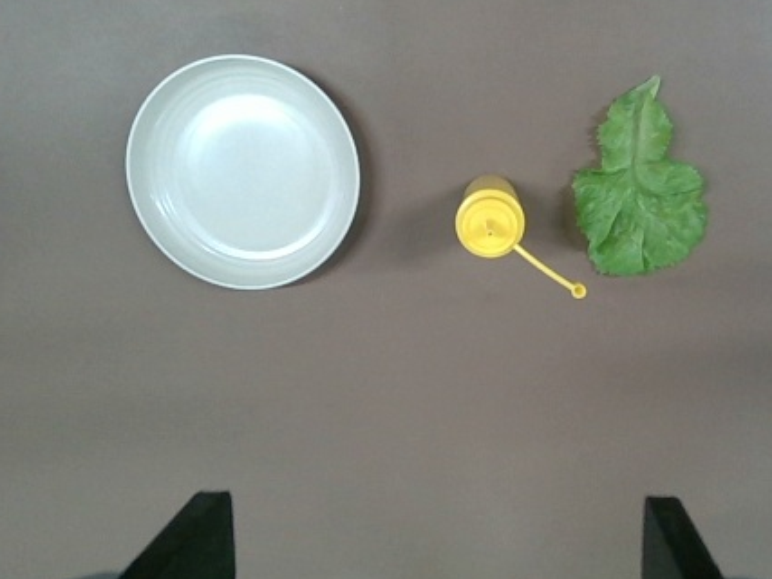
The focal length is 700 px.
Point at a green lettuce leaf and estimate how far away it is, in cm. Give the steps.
Pixel: (640, 210)
Edges: (604, 122), (666, 265)
Apparent size = sqrt((666 - 604)^2 + (265 - 122)^2) = 156 px
Actual size ≈ 13.8 cm
Distance from the camera = focal length * actual size / apparent size = 700 * 13.8 / 156 = 61.9 cm
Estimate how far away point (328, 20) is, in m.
0.588
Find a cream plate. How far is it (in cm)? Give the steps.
Pixel: (243, 174)
Edges: (243, 56), (243, 288)
Apparent size = 288 - 56 = 232 px
Actual size ≈ 19.6 cm
Distance from the camera = focal length * actual size / apparent size = 700 * 19.6 / 232 = 59.1 cm
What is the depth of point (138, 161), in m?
0.591
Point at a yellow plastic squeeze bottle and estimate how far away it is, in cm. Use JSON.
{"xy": [492, 219], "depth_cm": 46.9}
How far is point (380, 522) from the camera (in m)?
0.686
